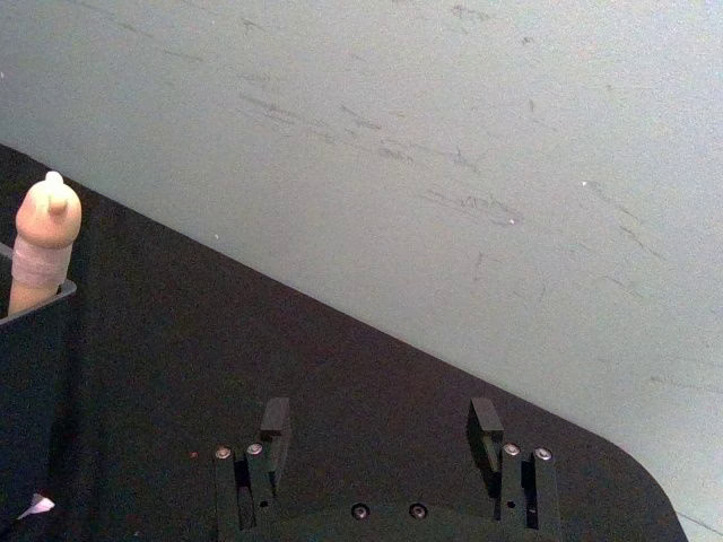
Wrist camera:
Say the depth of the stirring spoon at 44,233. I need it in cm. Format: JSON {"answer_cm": 13.8}
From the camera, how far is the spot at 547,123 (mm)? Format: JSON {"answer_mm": 348}
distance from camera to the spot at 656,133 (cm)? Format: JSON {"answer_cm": 33.0}
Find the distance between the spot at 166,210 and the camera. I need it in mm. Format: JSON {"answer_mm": 477}
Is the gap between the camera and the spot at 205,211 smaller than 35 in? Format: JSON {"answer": true}
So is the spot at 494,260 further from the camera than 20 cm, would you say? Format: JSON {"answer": true}
